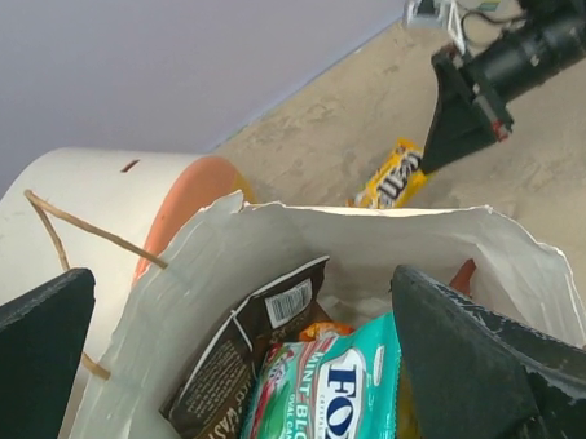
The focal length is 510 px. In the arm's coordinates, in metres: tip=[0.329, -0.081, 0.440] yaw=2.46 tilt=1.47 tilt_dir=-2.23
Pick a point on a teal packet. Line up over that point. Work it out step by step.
Teal packet: at (318, 433)
Going straight down, the gripper lands at: (333, 417)
Offset right in the image ≈ -0.010 m
Offset up in the image ≈ -0.007 m
Image right, in the arm's axes = (cos(yaw), sin(yaw)) = (cos(2.46), sin(2.46)) = (-0.777, 0.630)
Image up, in the arm's axes = (-sin(yaw), cos(yaw)) = (-0.630, -0.777)
Move = offset right × image right + offset up × image up = -0.010 × (-0.777, 0.630) + (-0.007) × (-0.630, -0.777) = (0.012, -0.001) m
Target = tip + move = (0.329, -0.081) + (0.012, -0.001) = (0.341, -0.082) m
Distance to move = √(0.012² + (-0.001)²) = 0.012 m
Already lined up (within 0.02 m)? 0.012 < 0.02, so yes
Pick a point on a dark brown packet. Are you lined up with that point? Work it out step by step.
Dark brown packet: at (206, 408)
Going straight down, the gripper lands at: (333, 417)
Offset right in the image ≈ -0.091 m
Offset up in the image ≈ 0.017 m
Image right, in the arm's axes = (cos(yaw), sin(yaw)) = (cos(2.46), sin(2.46)) = (-0.777, 0.630)
Image up, in the arm's axes = (-sin(yaw), cos(yaw)) = (-0.630, -0.777)
Move = offset right × image right + offset up × image up = -0.091 × (-0.777, 0.630) + 0.017 × (-0.630, -0.777) = (0.060, -0.071) m
Target = tip + move = (0.329, -0.081) + (0.060, -0.071) = (0.389, -0.152) m
Distance to move = √(0.060² + (-0.071)²) = 0.093 m
Lined up (within 0.02 m)? 0.093 ≥ 0.02, so no
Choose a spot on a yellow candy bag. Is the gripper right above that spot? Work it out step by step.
Yellow candy bag: at (399, 178)
Going straight down, the gripper lands at: (333, 417)
Offset right in the image ≈ 0.073 m
Offset up in the image ≈ 0.253 m
Image right, in the arm's axes = (cos(yaw), sin(yaw)) = (cos(2.46), sin(2.46)) = (-0.777, 0.630)
Image up, in the arm's axes = (-sin(yaw), cos(yaw)) = (-0.630, -0.777)
Move = offset right × image right + offset up × image up = 0.073 × (-0.777, 0.630) + 0.253 × (-0.630, -0.777) = (-0.216, -0.151) m
Target = tip + move = (0.329, -0.081) + (-0.216, -0.151) = (0.113, -0.232) m
Distance to move = √((-0.216)² + (-0.151)²) = 0.264 m
Lined up (within 0.02 m)? 0.264 ≥ 0.02, so no
